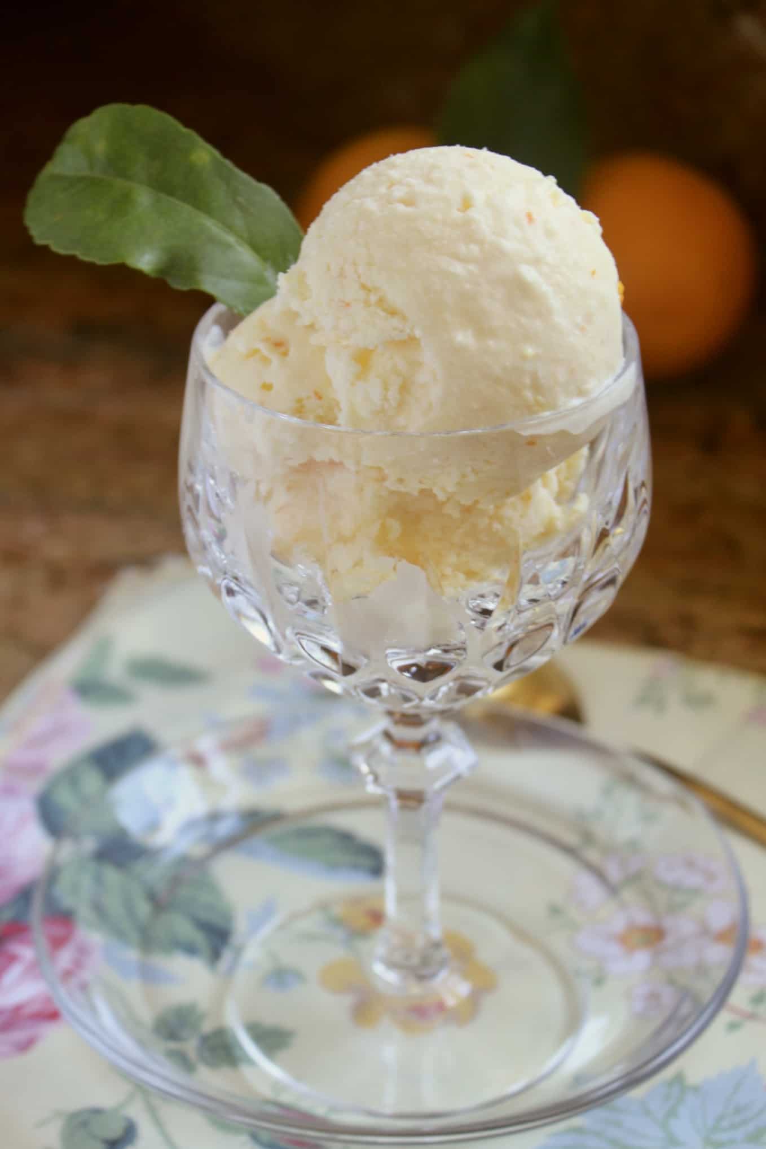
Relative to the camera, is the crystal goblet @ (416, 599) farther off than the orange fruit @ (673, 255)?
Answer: No.
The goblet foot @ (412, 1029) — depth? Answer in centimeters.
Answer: The camera is separated from the goblet foot @ (412, 1029) by 41.1 cm.
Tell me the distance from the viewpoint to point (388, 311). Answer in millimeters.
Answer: Point (388, 311) has a depth from the camera of 351 mm.
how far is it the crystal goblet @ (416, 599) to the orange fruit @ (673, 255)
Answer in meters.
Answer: The distance from the crystal goblet @ (416, 599) to the orange fruit @ (673, 255) is 0.292 m.
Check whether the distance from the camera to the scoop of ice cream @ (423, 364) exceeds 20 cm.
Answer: Yes.
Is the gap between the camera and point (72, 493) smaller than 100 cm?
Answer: Yes.
